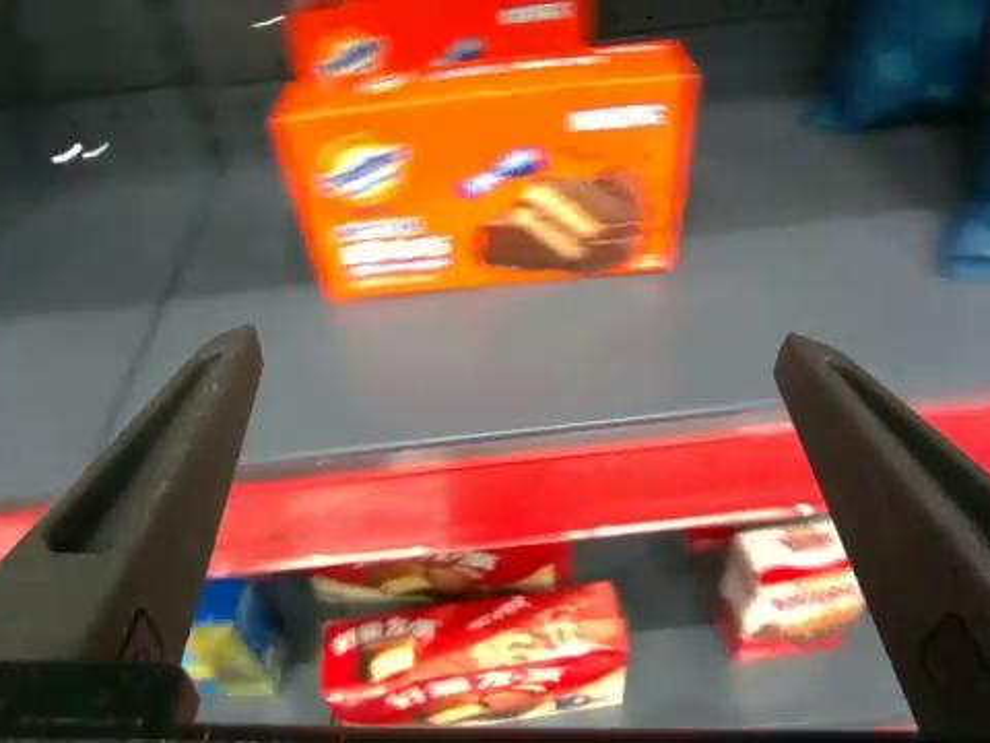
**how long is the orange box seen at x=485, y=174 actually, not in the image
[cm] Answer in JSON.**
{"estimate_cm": 18.1}

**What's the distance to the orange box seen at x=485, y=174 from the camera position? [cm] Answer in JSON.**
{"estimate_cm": 30.6}

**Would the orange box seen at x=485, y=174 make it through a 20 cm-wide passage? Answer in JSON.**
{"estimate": true}

